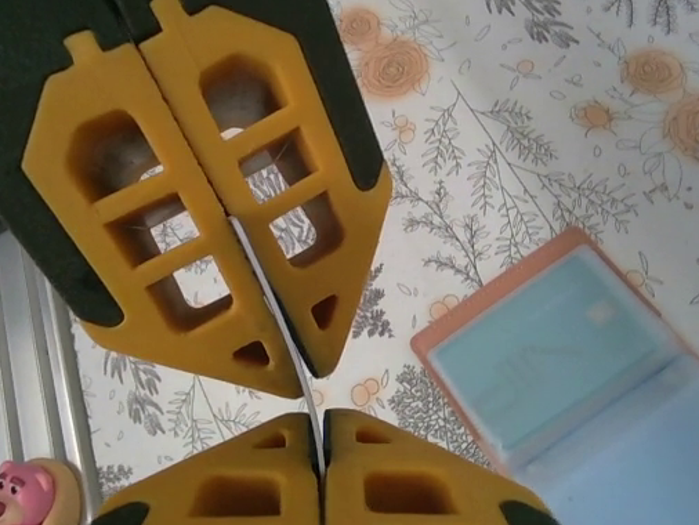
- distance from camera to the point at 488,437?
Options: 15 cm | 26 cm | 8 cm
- 26 cm
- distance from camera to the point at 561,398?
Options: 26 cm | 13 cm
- 26 cm
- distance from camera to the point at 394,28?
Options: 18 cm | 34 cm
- 34 cm
